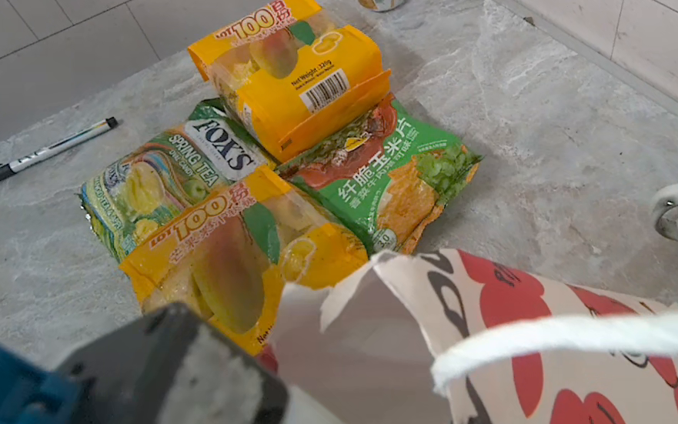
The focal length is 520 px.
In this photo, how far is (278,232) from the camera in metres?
0.416

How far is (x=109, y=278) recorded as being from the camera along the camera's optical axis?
20.14 inches

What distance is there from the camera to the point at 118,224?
502 millimetres

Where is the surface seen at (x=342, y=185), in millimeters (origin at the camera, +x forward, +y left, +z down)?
(466, -7, -23)

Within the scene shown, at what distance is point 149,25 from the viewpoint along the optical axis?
717mm

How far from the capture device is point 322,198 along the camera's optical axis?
46.7 centimetres

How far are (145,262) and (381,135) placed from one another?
8.14 inches

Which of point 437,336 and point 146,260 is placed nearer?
point 437,336

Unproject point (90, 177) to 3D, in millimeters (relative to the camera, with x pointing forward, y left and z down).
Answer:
(588, 234, -37)

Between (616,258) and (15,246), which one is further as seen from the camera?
(15,246)

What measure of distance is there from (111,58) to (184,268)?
0.414 metres

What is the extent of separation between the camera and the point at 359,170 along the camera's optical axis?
467mm

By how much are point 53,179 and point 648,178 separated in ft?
1.894

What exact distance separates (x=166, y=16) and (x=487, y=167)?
1.559 feet

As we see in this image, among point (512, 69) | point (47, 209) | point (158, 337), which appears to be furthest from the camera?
point (47, 209)

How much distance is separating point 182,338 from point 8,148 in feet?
2.046

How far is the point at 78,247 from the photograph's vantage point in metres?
0.540

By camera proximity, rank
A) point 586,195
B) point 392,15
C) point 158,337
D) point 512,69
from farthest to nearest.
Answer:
point 392,15 → point 512,69 → point 586,195 → point 158,337

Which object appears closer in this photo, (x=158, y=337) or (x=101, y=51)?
(x=158, y=337)

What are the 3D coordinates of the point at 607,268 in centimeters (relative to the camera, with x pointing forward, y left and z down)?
(38.5, -21.6, 4.5)

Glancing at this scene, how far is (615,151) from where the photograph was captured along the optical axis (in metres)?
0.440

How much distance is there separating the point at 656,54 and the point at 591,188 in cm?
17.6

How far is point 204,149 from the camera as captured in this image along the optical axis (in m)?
0.514
